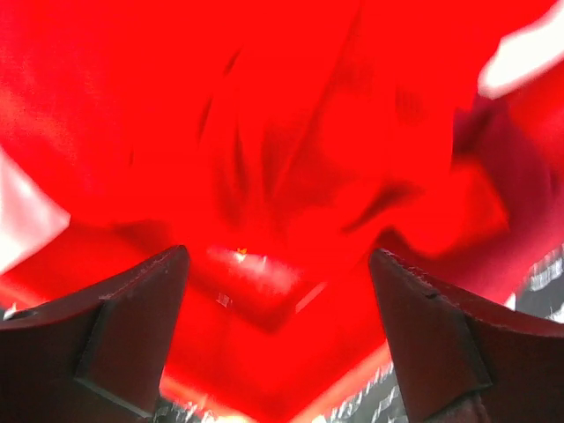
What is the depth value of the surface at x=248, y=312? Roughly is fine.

26 cm

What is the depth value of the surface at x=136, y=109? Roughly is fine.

15 cm

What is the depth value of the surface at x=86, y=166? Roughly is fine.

17 cm

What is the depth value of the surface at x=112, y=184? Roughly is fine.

17 cm

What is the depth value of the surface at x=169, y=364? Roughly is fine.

18 cm

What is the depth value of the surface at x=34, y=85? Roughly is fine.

15 cm

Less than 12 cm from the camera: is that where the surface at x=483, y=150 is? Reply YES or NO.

NO

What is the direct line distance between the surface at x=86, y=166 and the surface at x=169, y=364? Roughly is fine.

11 cm

